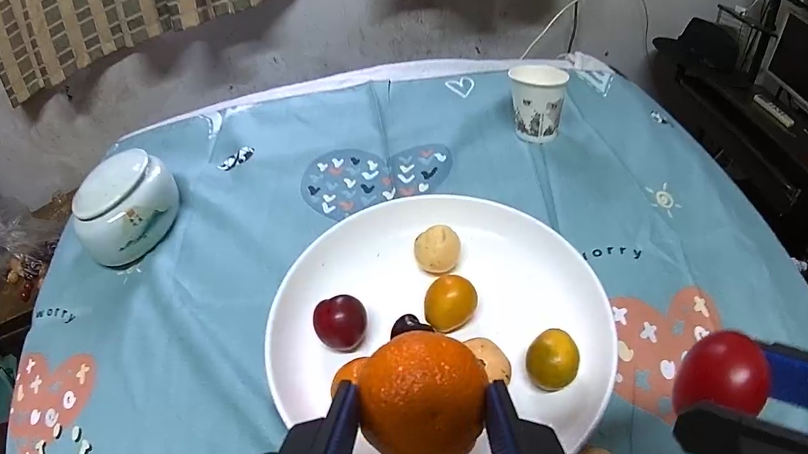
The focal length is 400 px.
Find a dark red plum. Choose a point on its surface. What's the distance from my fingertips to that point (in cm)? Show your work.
Where the fingertips would meet: at (419, 391), depth ≈ 13.1 cm
Dark red plum: at (340, 320), depth ≈ 27.5 cm
Ahead = object depth − fingertip depth = 27.5 − 13.1 = 14.4 cm
Right of the fingertips ≈ -5.5 cm
Down from the fingertips ≈ -1.1 cm
Distance = √(ahead² + right² + down²) = √(14.4² + (-5.5)² + (-1.1)²) = 15.5 cm
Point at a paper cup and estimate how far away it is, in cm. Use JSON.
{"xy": [539, 103], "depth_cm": 41.0}
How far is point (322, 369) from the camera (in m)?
0.29
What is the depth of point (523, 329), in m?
0.30
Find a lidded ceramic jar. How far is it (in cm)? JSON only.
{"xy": [122, 208], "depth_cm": 31.9}
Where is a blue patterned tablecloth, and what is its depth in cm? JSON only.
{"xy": [191, 330], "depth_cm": 30.7}
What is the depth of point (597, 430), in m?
0.26
